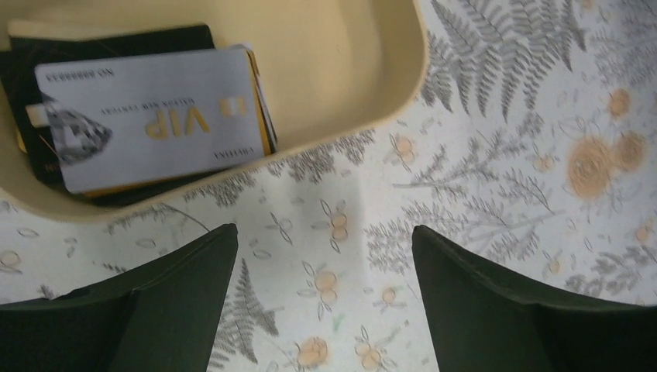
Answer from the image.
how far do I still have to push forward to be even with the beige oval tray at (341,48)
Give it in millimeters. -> 99 mm
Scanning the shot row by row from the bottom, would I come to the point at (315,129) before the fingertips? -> no
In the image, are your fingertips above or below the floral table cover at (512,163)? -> below
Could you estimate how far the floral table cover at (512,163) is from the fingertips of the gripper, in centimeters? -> 15.3 cm
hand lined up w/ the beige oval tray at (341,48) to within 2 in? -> yes
